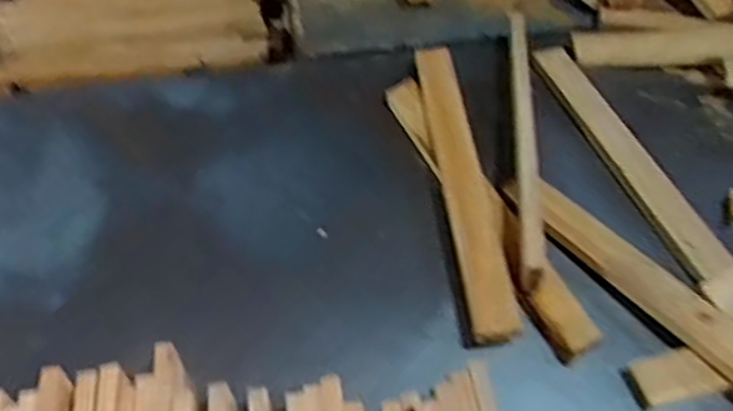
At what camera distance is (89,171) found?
3.288 ft

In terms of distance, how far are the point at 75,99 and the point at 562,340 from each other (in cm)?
81.0

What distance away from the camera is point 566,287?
2.735 feet

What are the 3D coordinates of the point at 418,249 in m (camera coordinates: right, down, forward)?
(0.066, 0.057, 0.910)

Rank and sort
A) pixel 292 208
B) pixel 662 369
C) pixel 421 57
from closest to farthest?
pixel 662 369, pixel 292 208, pixel 421 57

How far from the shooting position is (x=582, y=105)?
1.070 meters

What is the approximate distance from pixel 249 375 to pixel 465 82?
1.823 ft

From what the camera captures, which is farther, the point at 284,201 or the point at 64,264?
the point at 284,201

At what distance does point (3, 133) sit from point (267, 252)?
18.96 inches

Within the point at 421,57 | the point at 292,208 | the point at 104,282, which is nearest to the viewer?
the point at 104,282

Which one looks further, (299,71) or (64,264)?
(299,71)

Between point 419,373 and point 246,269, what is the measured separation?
10.15 inches

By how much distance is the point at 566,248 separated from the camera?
2.925 ft

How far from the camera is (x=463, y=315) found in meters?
0.831

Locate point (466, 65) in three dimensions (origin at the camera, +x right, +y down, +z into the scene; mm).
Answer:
(157, -220, 1114)

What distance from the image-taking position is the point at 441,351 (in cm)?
80.8

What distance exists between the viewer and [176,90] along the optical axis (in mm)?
1124

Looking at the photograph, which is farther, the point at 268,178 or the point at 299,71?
the point at 299,71

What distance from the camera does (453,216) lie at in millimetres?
936

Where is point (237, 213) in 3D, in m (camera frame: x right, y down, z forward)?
(-0.176, 0.011, 0.967)

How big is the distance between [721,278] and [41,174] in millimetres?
904

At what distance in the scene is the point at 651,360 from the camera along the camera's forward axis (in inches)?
30.70

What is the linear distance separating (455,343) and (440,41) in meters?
0.584
